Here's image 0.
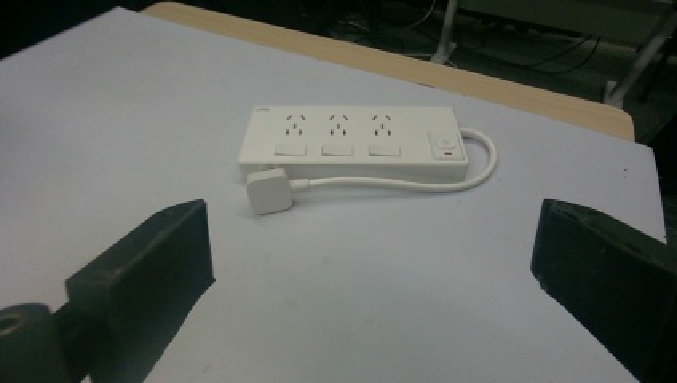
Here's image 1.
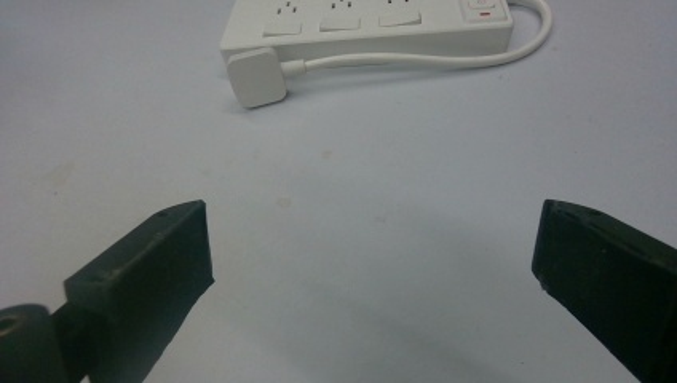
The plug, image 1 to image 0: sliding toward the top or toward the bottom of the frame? Toward the bottom
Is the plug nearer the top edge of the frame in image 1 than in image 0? Yes
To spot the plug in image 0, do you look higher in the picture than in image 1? No
